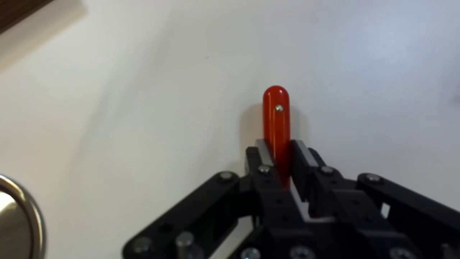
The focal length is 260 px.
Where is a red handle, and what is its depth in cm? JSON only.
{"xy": [277, 119], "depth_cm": 16.4}
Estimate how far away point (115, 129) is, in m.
0.19
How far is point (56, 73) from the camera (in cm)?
19.5
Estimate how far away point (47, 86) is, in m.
0.19
